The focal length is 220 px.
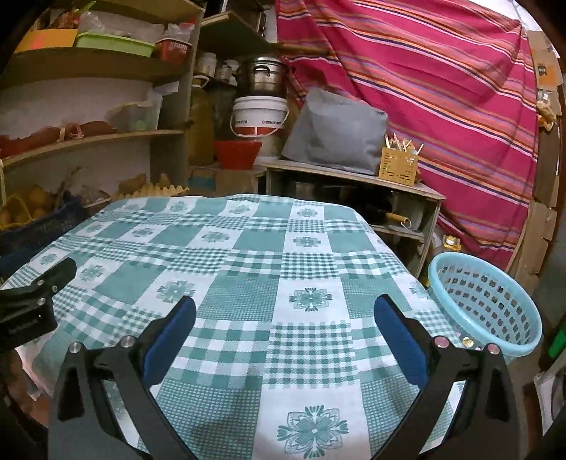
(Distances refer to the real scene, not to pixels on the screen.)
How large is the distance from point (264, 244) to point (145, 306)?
0.702 feet

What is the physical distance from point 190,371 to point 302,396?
9.2 centimetres

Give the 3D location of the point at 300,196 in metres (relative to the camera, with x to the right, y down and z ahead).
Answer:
(0.075, -0.165, 1.001)

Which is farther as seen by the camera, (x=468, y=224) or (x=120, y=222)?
(x=468, y=224)

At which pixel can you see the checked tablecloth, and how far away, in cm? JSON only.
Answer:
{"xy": [248, 255], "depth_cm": 32.5}

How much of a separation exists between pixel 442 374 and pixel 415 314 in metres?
0.193

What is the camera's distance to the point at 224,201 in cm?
52.4

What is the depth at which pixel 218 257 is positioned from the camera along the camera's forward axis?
0.311 meters

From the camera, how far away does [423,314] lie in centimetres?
20.2

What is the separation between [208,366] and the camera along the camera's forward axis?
0.486ft

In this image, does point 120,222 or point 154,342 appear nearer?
point 154,342

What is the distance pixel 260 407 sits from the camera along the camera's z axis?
0.118m

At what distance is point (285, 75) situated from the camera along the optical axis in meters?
0.947

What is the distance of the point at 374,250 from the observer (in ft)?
1.160

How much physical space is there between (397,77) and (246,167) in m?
0.969

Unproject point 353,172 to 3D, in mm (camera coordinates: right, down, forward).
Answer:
(294, -251, 869)

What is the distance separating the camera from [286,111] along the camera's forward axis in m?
1.039

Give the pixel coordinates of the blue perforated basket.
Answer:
(485, 304)

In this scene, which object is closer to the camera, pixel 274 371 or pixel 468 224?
pixel 274 371
